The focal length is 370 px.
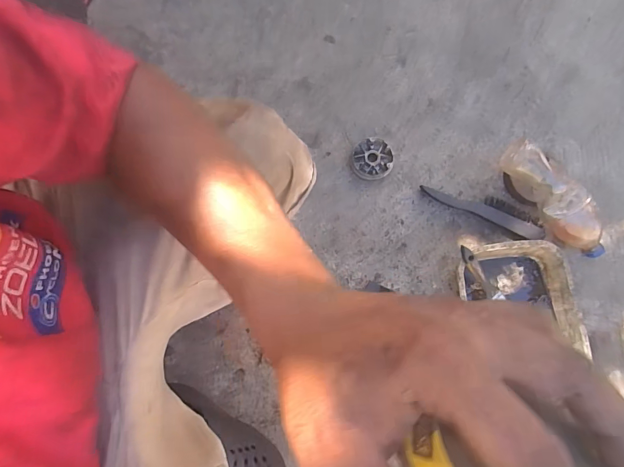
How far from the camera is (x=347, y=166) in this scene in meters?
0.735

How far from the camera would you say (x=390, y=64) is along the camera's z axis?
0.798 m

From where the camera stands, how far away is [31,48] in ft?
0.602

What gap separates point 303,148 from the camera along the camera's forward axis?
399 mm

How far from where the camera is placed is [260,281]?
175mm

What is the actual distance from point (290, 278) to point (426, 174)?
24.86 inches

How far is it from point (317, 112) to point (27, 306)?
2.142ft

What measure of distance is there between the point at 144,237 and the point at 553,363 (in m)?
0.302

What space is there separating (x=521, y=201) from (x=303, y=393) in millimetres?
721

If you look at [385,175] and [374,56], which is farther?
[374,56]

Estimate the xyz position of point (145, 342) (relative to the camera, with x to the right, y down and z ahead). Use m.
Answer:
(-0.147, 0.096, 0.324)

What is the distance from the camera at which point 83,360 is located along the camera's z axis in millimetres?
263

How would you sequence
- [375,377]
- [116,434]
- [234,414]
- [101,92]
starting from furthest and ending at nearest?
[234,414]
[116,434]
[101,92]
[375,377]

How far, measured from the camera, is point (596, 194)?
719 millimetres

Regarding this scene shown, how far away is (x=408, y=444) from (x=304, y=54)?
0.800 metres

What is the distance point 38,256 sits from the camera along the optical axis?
22.6cm

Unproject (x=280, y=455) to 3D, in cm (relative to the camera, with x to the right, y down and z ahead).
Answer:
(-5.3, 37.6, 62.1)

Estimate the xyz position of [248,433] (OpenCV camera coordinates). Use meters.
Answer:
(-0.110, 0.346, 0.633)

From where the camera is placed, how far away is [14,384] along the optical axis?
20.6cm

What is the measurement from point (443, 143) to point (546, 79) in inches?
10.52

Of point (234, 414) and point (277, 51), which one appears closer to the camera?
point (234, 414)

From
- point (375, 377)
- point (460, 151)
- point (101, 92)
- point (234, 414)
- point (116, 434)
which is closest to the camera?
point (375, 377)

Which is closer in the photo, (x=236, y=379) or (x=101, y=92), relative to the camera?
(x=101, y=92)
